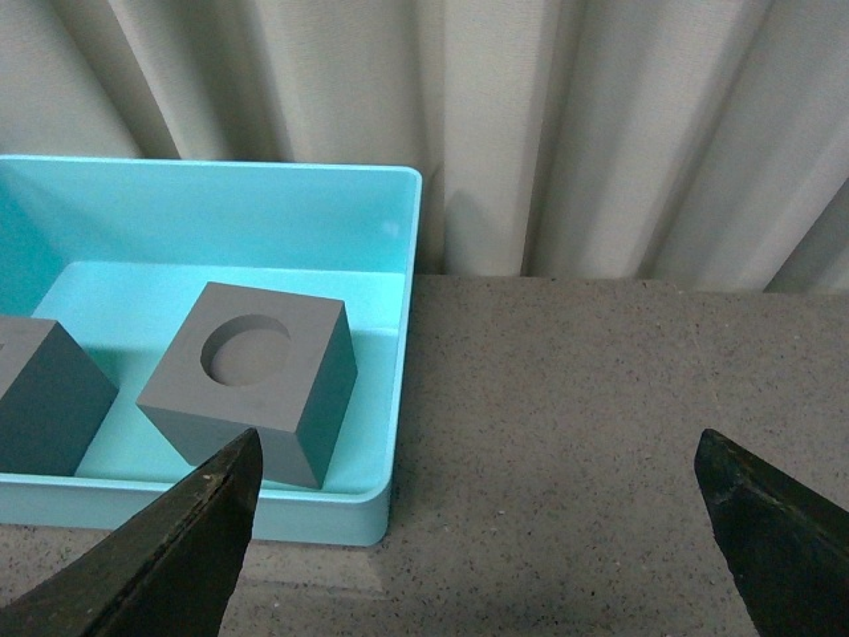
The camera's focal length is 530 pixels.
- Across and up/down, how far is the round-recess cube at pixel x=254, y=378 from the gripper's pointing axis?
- 0.11 m to the left, 0.11 m down
